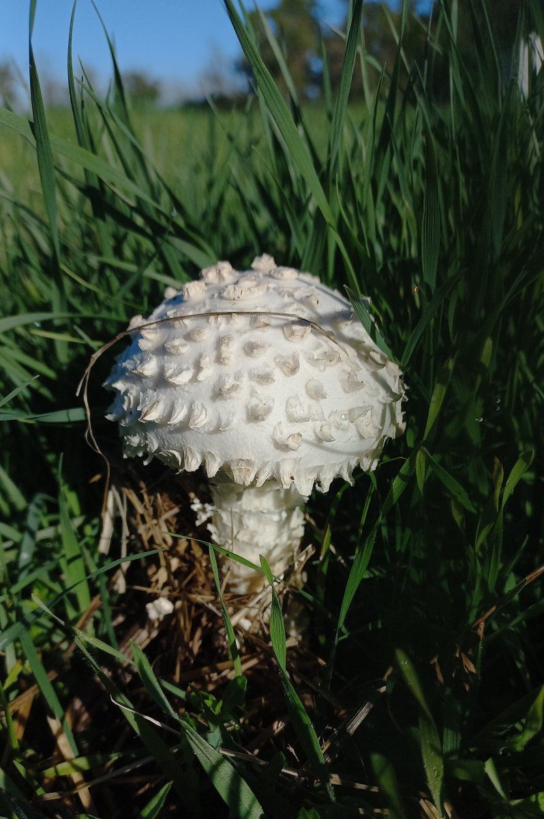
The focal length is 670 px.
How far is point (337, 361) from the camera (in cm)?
21.5
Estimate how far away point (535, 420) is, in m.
0.235
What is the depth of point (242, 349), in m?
0.213
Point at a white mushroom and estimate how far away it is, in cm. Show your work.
Location: (258, 400)
Edges: (206, 269), (294, 554)
Apparent span = √((294 − 206)² + (554 − 269)²) = 298 px
Real span ≈ 9.6 cm
Depth = focal length × real span ÷ apparent span = 670 × 9.6 ÷ 298 = 21.6 cm
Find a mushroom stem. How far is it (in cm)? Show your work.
Location: (256, 528)
Edges: (252, 486), (262, 588)
Apparent span = √((262 − 252)² + (588 − 486)²) = 102 px
Real span ≈ 4.0 cm
Depth = focal length × real span ÷ apparent span = 670 × 4.0 ÷ 102 = 26.3 cm
